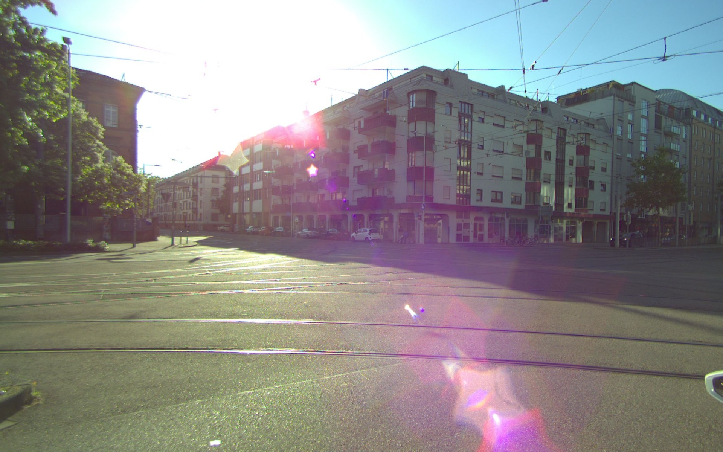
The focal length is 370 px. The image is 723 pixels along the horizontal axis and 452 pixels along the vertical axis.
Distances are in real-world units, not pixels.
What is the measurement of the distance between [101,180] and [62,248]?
816 centimetres

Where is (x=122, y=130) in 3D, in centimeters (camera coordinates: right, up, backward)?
(-2570, 1002, -3935)

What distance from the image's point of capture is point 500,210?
42676 millimetres

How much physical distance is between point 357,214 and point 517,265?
3667 cm

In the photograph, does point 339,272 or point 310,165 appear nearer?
point 339,272

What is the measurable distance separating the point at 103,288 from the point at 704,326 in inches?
454

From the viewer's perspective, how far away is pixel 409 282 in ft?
32.7

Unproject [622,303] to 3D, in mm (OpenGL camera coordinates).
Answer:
(5316, -1470, -7623)

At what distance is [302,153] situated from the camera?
54.4 metres

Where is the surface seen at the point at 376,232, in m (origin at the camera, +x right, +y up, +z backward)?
(1.35, -0.42, -39.71)

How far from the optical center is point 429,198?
3613 cm

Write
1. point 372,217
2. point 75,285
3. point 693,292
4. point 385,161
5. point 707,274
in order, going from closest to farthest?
1. point 75,285
2. point 693,292
3. point 707,274
4. point 385,161
5. point 372,217

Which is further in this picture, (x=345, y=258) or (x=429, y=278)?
(x=345, y=258)

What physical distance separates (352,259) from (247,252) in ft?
17.4

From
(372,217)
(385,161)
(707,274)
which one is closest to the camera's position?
(707,274)

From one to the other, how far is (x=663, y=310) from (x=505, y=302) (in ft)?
9.37

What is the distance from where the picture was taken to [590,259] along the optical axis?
18156 mm

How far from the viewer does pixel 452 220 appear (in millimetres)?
39038

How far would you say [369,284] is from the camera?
31.2 ft

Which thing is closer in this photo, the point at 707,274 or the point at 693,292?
the point at 693,292

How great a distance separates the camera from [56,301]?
269 inches

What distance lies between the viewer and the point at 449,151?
38550 millimetres

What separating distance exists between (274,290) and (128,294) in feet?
9.68
